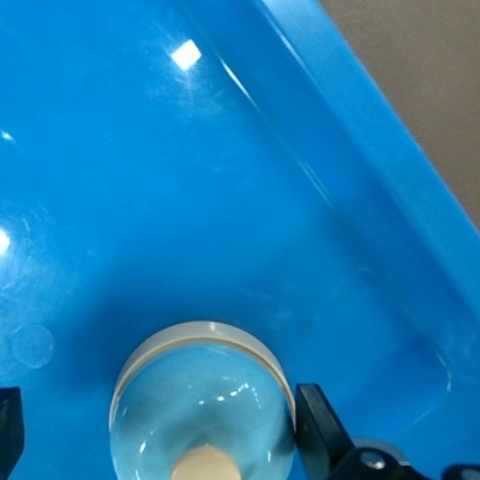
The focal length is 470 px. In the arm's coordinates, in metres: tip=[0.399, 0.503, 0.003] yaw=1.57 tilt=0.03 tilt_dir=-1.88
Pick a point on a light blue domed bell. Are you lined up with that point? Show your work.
Light blue domed bell: at (204, 421)
Going straight down, the gripper lands at: (158, 394)
Gap right in the picture ≈ 0.016 m
Gap up in the picture ≈ 0.005 m, ignoring height (the point only appears below the landing spot because of the viewpoint)
Picture right, in the arm's axes = (cos(yaw), sin(yaw)) = (cos(1.57), sin(1.57)) = (0.001, 1.000)
Picture up, in the arm's axes = (-sin(yaw), cos(yaw)) = (-1.000, 0.001)
Move = gap right × picture right + gap up × picture up = 0.016 × (0.001, 1.000) + 0.005 × (-1.000, 0.001) = (-0.005, 0.016) m
New position = tip + move = (0.399, 0.503) + (-0.005, 0.016) = (0.394, 0.519) m
Length of the move = √((-0.005)² + 0.016²) = 0.017 m
Lined up (within 0.02 m)? 0.017 < 0.02, so yes
